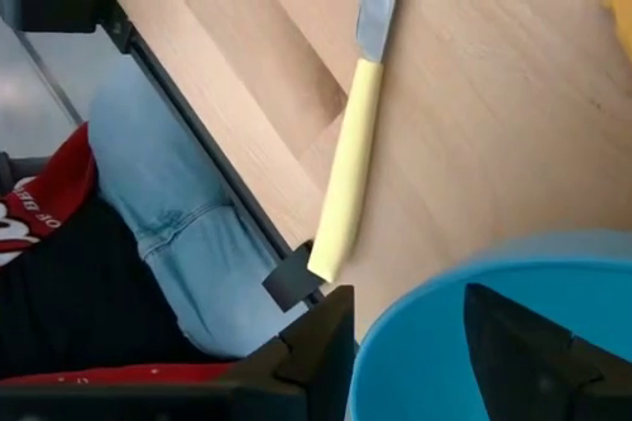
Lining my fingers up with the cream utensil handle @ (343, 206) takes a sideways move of 23mm left.
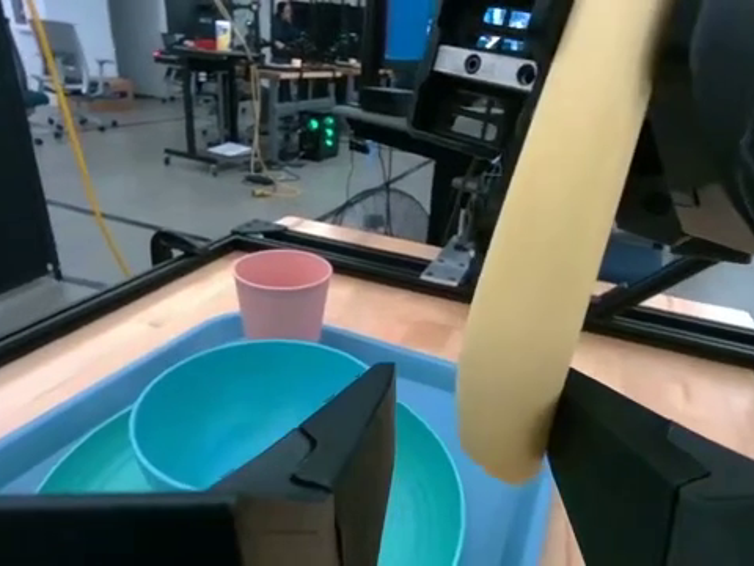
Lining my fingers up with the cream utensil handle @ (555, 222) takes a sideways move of 12mm right.
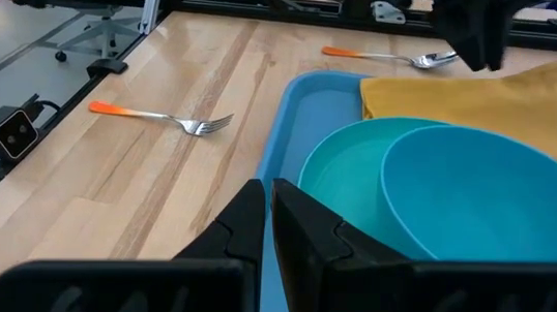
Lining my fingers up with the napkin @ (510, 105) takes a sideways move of 329mm right.
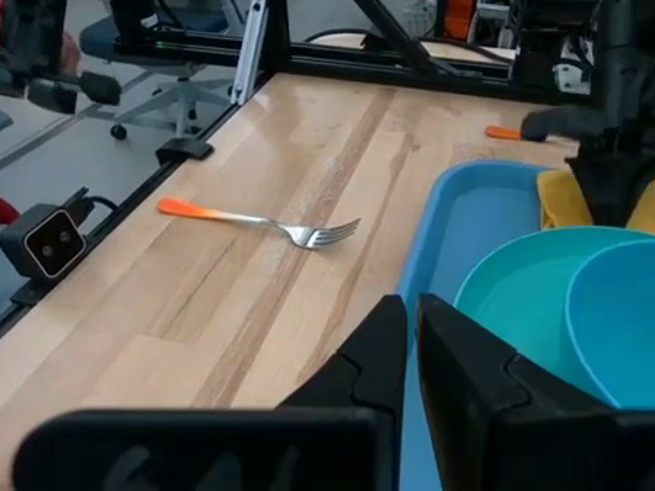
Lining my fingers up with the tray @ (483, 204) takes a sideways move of 107mm right.
